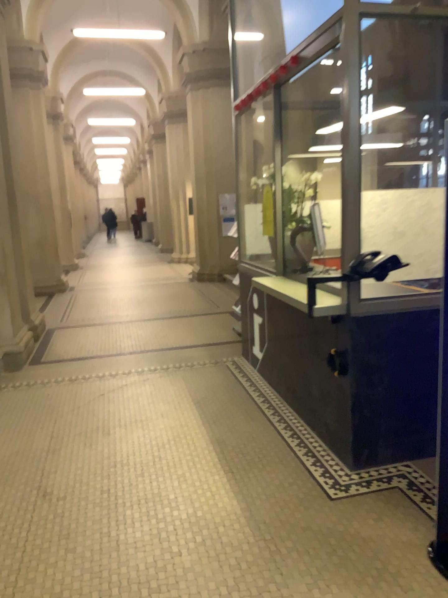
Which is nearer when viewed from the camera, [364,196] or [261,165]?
[364,196]

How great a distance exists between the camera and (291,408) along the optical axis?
374cm

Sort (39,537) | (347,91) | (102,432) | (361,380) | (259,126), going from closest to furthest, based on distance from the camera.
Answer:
(39,537) → (347,91) → (361,380) → (102,432) → (259,126)

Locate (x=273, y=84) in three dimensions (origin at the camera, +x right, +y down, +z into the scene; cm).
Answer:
(36, -151, 365)

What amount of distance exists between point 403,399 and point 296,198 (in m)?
2.11

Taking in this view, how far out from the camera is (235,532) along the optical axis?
2.38 metres

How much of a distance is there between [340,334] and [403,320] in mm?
357

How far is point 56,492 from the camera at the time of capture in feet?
9.13

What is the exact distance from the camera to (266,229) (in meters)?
4.14

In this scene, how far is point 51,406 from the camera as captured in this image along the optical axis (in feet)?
13.2

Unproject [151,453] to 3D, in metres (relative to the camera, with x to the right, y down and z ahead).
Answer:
(-0.45, 1.02, 3.19)

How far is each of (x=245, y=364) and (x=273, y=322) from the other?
88 centimetres

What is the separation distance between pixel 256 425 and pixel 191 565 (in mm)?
1444

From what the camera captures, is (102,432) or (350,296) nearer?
(350,296)

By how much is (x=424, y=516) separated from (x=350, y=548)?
1.57ft

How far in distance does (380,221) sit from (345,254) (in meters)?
0.27

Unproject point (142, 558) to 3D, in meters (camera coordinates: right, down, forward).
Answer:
(-0.36, 1.18, 2.23)

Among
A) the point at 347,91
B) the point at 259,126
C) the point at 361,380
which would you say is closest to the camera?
the point at 347,91

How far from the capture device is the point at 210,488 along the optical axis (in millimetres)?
2760

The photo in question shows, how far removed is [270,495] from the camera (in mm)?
2668

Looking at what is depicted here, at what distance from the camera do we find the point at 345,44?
2545 mm

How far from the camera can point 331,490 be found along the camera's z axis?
8.75 feet
